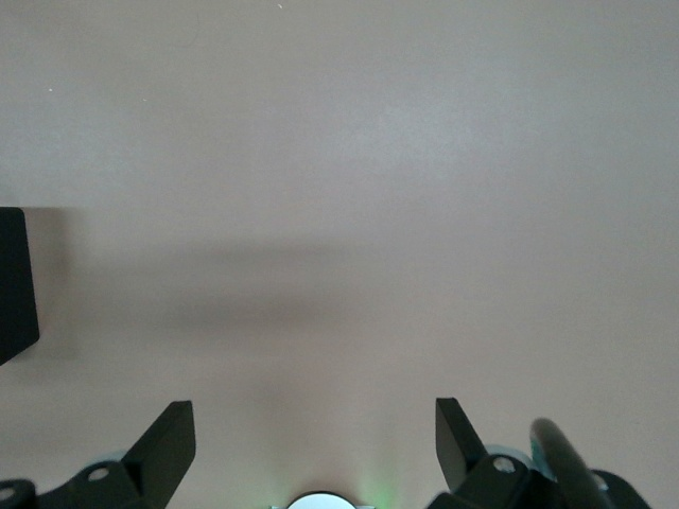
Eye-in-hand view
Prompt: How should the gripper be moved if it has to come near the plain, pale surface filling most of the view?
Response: Approach it slowly and stop at light contact so the fingers don't scrape it.

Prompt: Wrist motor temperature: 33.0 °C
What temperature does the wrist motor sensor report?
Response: 33.0 °C

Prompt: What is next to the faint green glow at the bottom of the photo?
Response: A white, rounded object

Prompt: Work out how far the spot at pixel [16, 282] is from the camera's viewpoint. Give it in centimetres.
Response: 62.0cm.

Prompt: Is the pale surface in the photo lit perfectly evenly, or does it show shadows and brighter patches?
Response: Shadows and brighter patches

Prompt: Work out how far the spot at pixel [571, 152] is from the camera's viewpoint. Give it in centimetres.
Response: 60.1cm.

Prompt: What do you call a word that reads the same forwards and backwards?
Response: A palindrome

